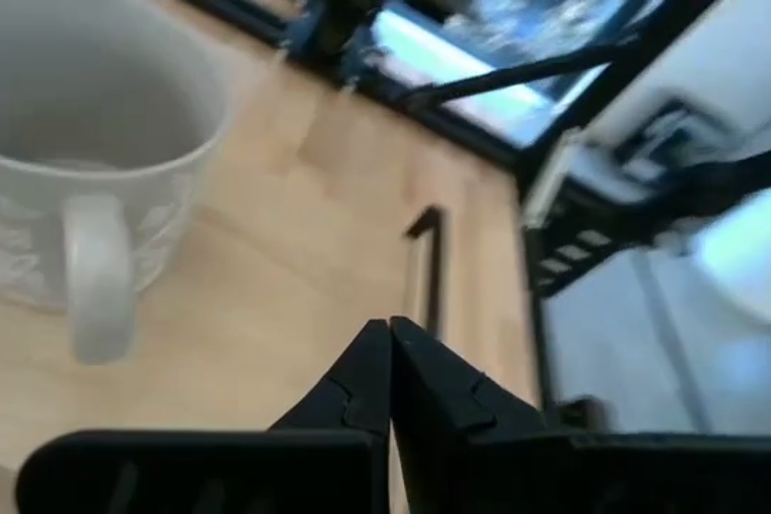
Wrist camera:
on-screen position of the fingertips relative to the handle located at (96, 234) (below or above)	below
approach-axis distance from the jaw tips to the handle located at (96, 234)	1.0 inches
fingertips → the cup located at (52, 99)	7.7 inches
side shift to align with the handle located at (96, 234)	3.0 inches left
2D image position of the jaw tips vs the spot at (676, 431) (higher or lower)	higher
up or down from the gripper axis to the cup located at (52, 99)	up
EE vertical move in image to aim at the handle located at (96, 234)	up
